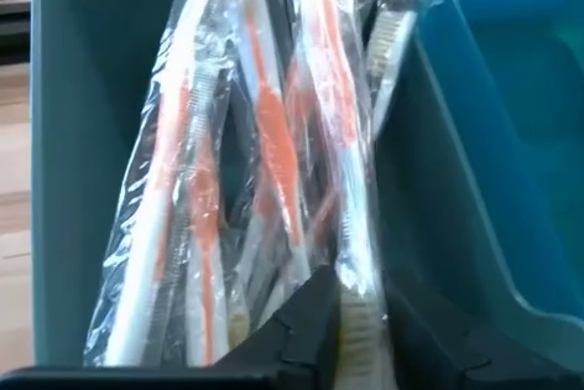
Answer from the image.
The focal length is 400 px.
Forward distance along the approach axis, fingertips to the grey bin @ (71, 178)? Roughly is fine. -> Still 22 millimetres.
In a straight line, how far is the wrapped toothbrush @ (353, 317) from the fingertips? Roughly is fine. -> Approximately 19 millimetres.
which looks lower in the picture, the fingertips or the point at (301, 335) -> The point at (301, 335) is lower in the picture.
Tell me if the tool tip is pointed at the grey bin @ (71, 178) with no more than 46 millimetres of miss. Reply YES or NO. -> NO
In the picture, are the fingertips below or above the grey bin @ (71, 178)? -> The fingertips appear below the grey bin @ (71, 178) in the picture.
